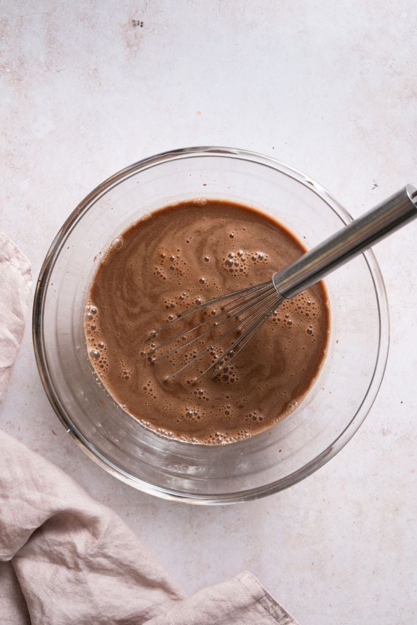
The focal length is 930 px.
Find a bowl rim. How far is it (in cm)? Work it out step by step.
Pixel: (67, 415)
Opposite edges: (89, 193), (317, 468)
Apparent size = √((317 − 89)² + (468 − 193)²) = 357 px
Actual size ≈ 22.6 cm
Depth = focal length × actual size / apparent size = 930 × 22.6 / 357 = 58.9 cm
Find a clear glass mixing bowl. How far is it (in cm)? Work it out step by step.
Pixel: (253, 452)
Opposite edges: (105, 182), (306, 475)
Apparent size = √((306 − 105)² + (475 − 182)²) = 355 px
Actual size ≈ 23.2 cm
Depth = focal length × actual size / apparent size = 930 × 23.2 / 355 = 60.8 cm
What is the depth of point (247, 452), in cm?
61.2
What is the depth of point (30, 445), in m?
0.62
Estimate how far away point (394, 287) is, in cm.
63.5
